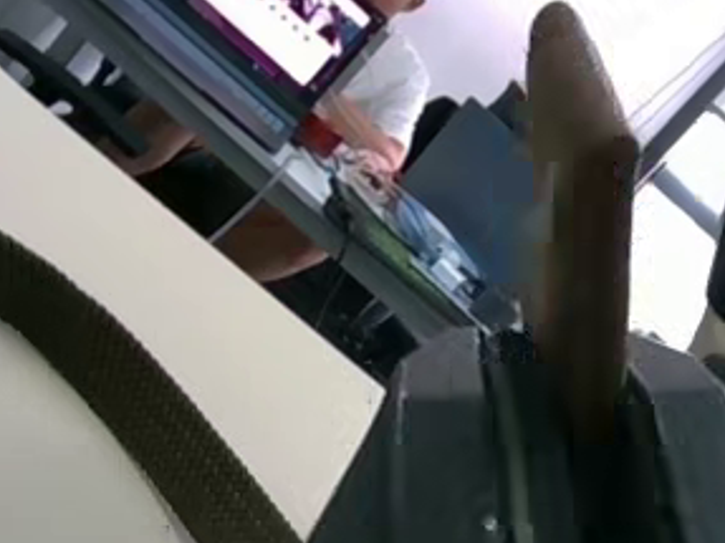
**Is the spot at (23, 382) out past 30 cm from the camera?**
yes

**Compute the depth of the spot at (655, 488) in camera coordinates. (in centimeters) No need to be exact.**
Measured from the camera, the spot at (655, 488) is 6 cm away.

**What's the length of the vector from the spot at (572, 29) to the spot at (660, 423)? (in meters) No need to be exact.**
The spot at (660, 423) lies at a distance from the spot at (572, 29) of about 0.04 m.

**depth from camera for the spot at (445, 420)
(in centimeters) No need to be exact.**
Relative to the camera, the spot at (445, 420) sits at a depth of 7 cm.

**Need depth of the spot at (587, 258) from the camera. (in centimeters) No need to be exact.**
Seen from the camera, the spot at (587, 258) lies at a depth of 7 cm.

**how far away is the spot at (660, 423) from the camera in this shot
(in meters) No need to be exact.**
The depth of the spot at (660, 423) is 0.07 m.

